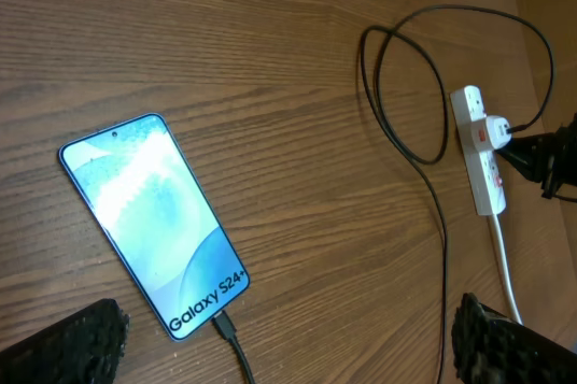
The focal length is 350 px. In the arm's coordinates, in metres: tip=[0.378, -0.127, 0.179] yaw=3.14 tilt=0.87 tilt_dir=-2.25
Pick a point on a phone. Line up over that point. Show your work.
Phone: pixel (125, 165)
Spot straight below the gripper: (128, 279)
Gap right in the picture ≈ -0.011 m
Gap up in the picture ≈ 0.080 m
Picture right, in the arm's axes = (cos(yaw), sin(yaw)) = (cos(3.14), sin(3.14)) = (-1.000, 0.002)
Picture up, in the arm's axes = (-sin(yaw), cos(yaw)) = (-0.002, -1.000)
Move = gap right · picture right + gap up · picture up = -0.011 · (-1.000, 0.002) + 0.080 · (-0.002, -1.000) = (0.011, -0.080) m
Goal = tip + move = (0.378, -0.127) + (0.011, -0.080) = (0.389, -0.207) m
Length of the move = √(0.011² + (-0.080)²) = 0.081 m
Lined up before the move (within 0.02 m)? 0.081 ≥ 0.02, so no
